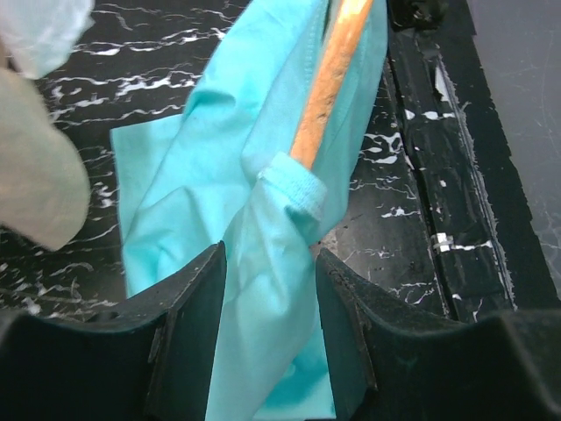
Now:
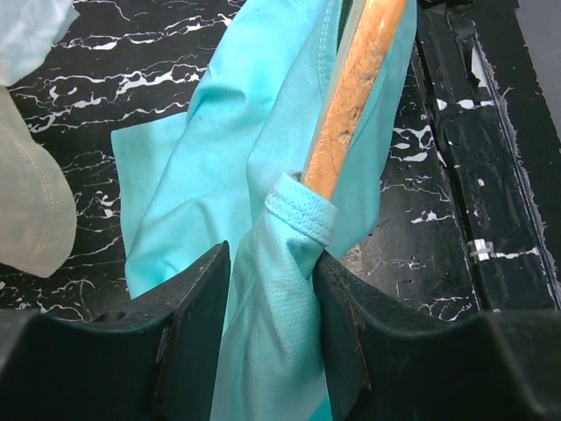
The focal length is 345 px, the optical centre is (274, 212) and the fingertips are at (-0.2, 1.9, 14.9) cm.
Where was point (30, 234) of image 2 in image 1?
[51, 205]
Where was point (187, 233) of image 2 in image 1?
[179, 218]
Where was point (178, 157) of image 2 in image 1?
[173, 153]
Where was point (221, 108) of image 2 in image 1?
[213, 110]
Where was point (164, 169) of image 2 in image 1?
[159, 164]
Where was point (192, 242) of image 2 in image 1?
[184, 226]
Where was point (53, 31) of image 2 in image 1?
[74, 35]
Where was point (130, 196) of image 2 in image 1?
[127, 188]
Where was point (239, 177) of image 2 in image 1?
[227, 173]
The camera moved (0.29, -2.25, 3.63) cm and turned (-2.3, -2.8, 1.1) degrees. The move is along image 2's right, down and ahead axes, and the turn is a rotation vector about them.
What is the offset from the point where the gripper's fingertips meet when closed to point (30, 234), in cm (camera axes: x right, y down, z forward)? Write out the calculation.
Same point in image 1: (51, 205)
Lens distortion: small
With the camera's turn undone = (51, 205) rotated by (2.3, 2.8, -1.1) degrees = (74, 196)
Parallax in x = 74 − 30 = 44 px
Pixels from centre = 74 − 274 = -200 px
Depth = (focal length × move right − pixels from centre × move ahead) / parallax = (345 × 0.29 − (-200) × 3.63) / 44 = (100.05 − (-726)) / 44 = 826.05 / 44 = 18.8 cm
Right of the camera ≈ -13.5 cm
Down from the camera ≈ 1.2 cm
From the fingertips = (right, down, depth) − fingertips = (-13.5, 1.2, 18.8) − (-0.2, 1.9, 14.9) = (-13.3, -0.7, 3.9) cm
Is that point where the fingertips would close? no
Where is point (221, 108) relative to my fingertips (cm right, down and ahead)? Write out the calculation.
Same point in image 1: (213, 110)
Lens distortion: small
With the camera's turn undone = (213, 110) rotated by (2.3, 2.8, -1.1) degrees = (228, 97)
Parallax in y = 97 − 108 = -11 px
Pixels from centre = 97 − 212 = -115 px
Depth = (focal length × move down − pixels from centre × move ahead) / parallax = (345 × (-2.25) − (-115) × 3.63) / (-11) = (-776.25 − (-417.45)) / (-11) = -358.8 / (-11) = 32.6 cm
Right of the camera = (x − centre x) × depth / focal length = (221 − 274) × 32.6 / 345 = -5.0 cm
Down from the camera = (y − centre y) × depth / focal length = (108 − 212) × 32.6 / 345 = -9.8 cm
From the fingertips = (right, down, depth) − fingertips = (-5.0, -9.8, 32.6) − (-0.2, 1.9, 14.9) = (-4.8, -11.7, 17.7) cm
Is that point where the fingertips would close? no
